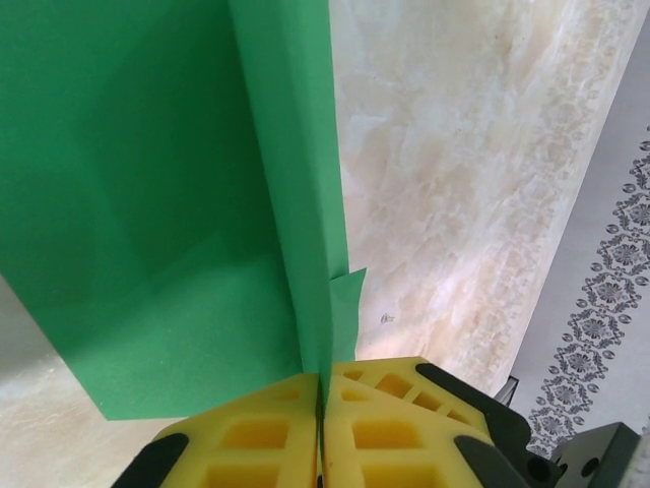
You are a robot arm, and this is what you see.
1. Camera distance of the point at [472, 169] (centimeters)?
22.5 cm or so.
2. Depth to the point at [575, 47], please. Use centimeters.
Its depth is about 29.4 cm.
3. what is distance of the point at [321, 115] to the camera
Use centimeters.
Looks like 12.1 cm.
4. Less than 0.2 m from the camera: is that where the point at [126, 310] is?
yes
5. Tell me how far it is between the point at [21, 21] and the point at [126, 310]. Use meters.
My estimate is 0.060 m.
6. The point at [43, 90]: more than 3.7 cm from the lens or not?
yes
